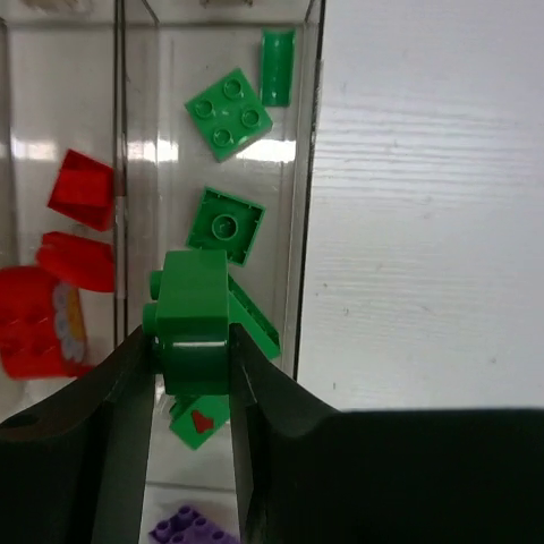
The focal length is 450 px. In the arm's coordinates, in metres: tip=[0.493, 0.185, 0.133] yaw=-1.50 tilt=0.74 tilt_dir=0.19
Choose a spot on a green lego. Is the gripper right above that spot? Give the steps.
Green lego: pixel (230, 116)
Going straight down, the gripper lands at: (192, 333)
Gap right in the picture ≈ 0.009 m
Gap up in the picture ≈ 0.086 m
Picture right, in the arm's axes = (cos(yaw), sin(yaw)) = (cos(-1.50), sin(-1.50)) = (0.071, -0.997)
Picture up, in the arm's axes = (-sin(yaw), cos(yaw)) = (0.997, 0.071)
Move = gap right * picture right + gap up * picture up = 0.009 * (0.071, -0.997) + 0.086 * (0.997, 0.071) = (0.086, -0.003) m
New position = tip + move = (0.493, 0.185) + (0.086, -0.003) = (0.579, 0.182) m
Length of the move = sqrt(0.086^2 + (-0.003)^2) = 0.086 m
Lined up (within 0.02 m)? 0.086 >= 0.02, so no
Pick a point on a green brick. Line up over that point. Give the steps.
Green brick: pixel (210, 408)
Going straight down, the gripper lands at: (192, 333)
Gap right in the picture ≈ -0.002 m
Gap up in the picture ≈ -0.060 m
Picture right, in the arm's axes = (cos(yaw), sin(yaw)) = (cos(-1.50), sin(-1.50)) = (0.071, -0.997)
Picture up, in the arm's axes = (-sin(yaw), cos(yaw)) = (0.997, 0.071)
Move = gap right * picture right + gap up * picture up = -0.002 * (0.071, -0.997) + (-0.060) * (0.997, 0.071) = (-0.060, -0.002) m
New position = tip + move = (0.493, 0.185) + (-0.060, -0.002) = (0.433, 0.183) m
Length of the move = sqrt((-0.060)^2 + (-0.002)^2) = 0.060 m
Lined up before moving (within 0.02 m)? 0.060 >= 0.02, so no
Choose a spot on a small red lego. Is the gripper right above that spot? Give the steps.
Small red lego: pixel (82, 261)
Going straight down, the gripper lands at: (192, 333)
Gap right in the picture ≈ -0.066 m
Gap up in the picture ≈ 0.016 m
Picture right, in the arm's axes = (cos(yaw), sin(yaw)) = (cos(-1.50), sin(-1.50)) = (0.071, -0.997)
Picture up, in the arm's axes = (-sin(yaw), cos(yaw)) = (0.997, 0.071)
Move = gap right * picture right + gap up * picture up = -0.066 * (0.071, -0.997) + 0.016 * (0.997, 0.071) = (0.011, 0.067) m
New position = tip + move = (0.493, 0.185) + (0.011, 0.067) = (0.504, 0.252) m
Length of the move = sqrt(0.011^2 + 0.067^2) = 0.068 m
Lined up (within 0.02 m)? 0.068 >= 0.02, so no
